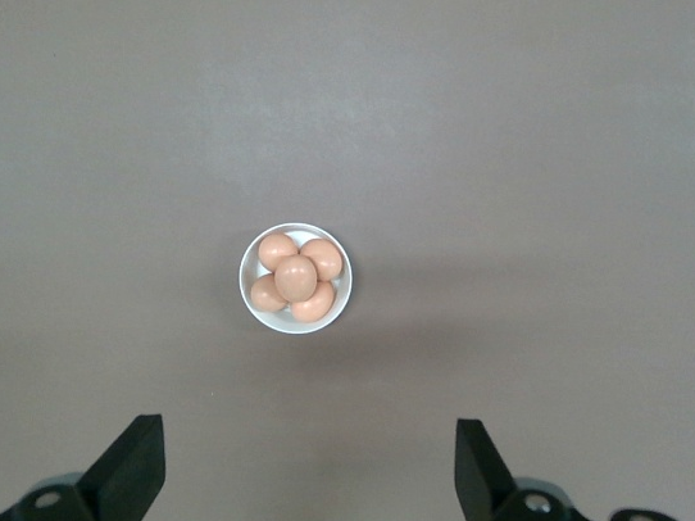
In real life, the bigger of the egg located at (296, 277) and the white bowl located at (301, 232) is the white bowl.
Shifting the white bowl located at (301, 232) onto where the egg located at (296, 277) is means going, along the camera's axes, 0.0 inches left, 1.8 inches down and 2.0 inches back.
